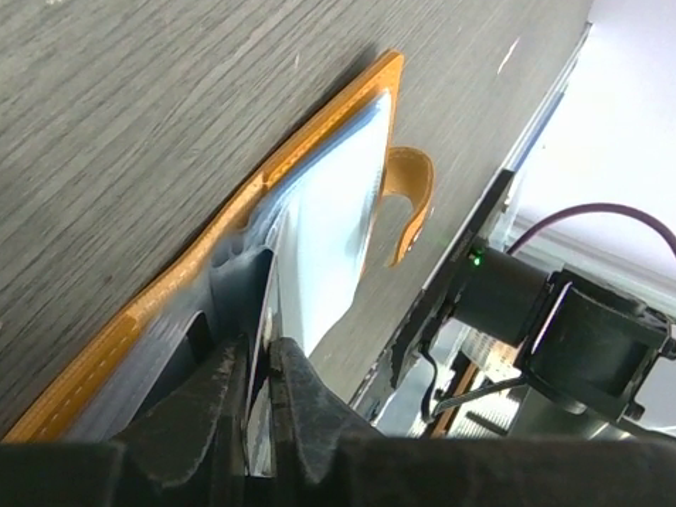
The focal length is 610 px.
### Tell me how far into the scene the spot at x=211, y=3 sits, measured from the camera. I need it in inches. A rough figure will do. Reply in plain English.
4 inches.

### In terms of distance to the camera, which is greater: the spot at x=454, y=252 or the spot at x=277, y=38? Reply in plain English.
The spot at x=454, y=252 is deeper.

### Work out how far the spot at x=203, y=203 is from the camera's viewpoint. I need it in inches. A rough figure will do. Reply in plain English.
Approximately 5 inches.

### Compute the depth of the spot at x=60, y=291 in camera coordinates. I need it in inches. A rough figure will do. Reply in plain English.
Maybe 4 inches.

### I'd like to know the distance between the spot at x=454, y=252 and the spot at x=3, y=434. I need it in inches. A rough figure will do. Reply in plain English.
Roughly 16 inches in a straight line.

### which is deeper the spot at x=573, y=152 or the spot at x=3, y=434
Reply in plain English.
The spot at x=573, y=152, I'd say.

